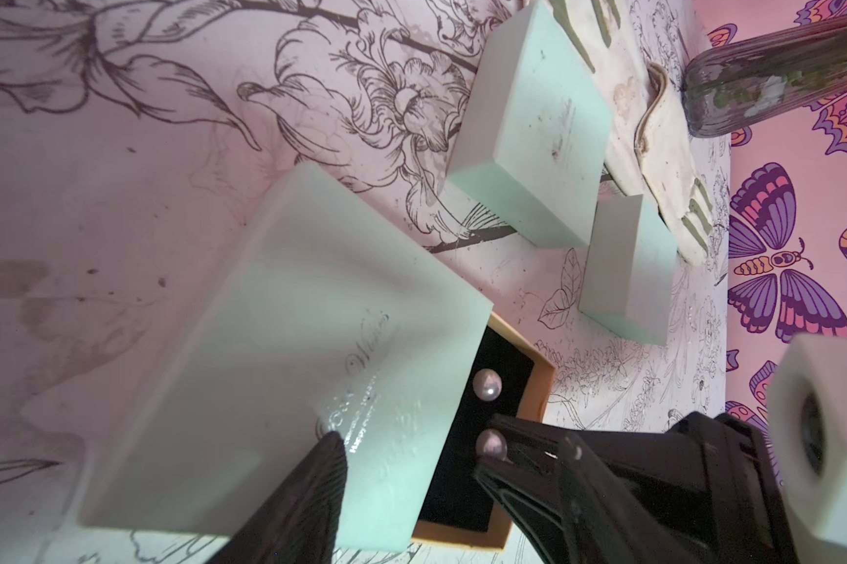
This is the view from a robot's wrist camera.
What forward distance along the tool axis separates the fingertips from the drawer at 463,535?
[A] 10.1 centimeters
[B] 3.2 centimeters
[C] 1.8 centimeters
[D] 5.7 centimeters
C
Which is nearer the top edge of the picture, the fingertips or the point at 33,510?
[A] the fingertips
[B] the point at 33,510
A
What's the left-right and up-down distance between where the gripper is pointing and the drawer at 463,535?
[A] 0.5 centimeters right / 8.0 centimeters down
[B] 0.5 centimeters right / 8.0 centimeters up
A
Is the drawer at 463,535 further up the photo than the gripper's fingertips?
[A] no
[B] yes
A
